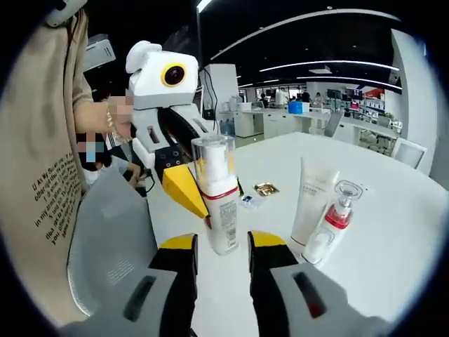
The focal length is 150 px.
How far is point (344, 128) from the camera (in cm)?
155.0
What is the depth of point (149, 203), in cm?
44.4
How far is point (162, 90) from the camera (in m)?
0.127
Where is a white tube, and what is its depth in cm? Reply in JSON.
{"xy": [318, 178], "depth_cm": 16.6}
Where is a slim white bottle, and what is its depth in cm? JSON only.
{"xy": [212, 151], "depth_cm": 9.8}
